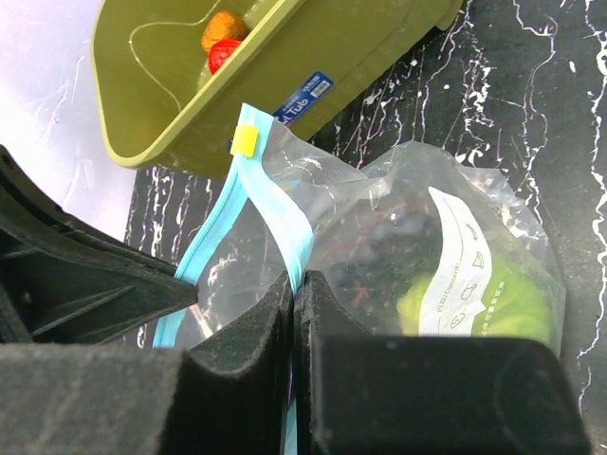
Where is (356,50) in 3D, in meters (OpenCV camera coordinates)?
(0.046, -0.154, 0.356)

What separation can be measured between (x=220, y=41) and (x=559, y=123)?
0.380 metres

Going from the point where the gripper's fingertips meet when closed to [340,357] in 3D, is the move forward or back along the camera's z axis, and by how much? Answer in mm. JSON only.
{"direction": "back", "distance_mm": 113}

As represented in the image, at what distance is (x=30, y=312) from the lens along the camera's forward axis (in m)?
0.192

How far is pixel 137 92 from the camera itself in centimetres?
50.3

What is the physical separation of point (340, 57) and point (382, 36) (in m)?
0.041

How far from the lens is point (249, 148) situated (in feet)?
0.611

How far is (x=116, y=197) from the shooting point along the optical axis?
715 mm

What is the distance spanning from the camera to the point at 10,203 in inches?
6.99

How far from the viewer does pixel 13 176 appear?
0.633ft

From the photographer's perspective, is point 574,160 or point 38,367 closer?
point 38,367

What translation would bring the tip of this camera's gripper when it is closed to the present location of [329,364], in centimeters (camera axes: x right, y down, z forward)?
(0.4, -0.7, -11.3)

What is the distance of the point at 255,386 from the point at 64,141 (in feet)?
2.337

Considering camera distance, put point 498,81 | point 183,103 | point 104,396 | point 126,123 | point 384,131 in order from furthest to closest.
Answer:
point 183,103 → point 126,123 → point 384,131 → point 498,81 → point 104,396

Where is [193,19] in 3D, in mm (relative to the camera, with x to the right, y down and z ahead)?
(-144, -273, 545)

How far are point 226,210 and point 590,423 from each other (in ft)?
0.607

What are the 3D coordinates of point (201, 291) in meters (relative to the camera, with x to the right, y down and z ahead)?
(-0.058, 0.036, 0.236)

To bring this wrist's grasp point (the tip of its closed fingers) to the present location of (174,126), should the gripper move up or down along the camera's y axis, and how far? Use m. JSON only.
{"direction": "up", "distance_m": 0.104}

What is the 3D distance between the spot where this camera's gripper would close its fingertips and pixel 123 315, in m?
0.118

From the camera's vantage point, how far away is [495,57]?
0.354m

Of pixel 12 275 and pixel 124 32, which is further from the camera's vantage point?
pixel 124 32

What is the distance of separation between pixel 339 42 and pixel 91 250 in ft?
0.830

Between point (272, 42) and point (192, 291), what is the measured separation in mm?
200

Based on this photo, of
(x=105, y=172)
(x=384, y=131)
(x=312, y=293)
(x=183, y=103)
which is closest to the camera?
(x=312, y=293)

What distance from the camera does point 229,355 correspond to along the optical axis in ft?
0.251

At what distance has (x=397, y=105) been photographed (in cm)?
40.8

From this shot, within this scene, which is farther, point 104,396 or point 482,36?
point 482,36
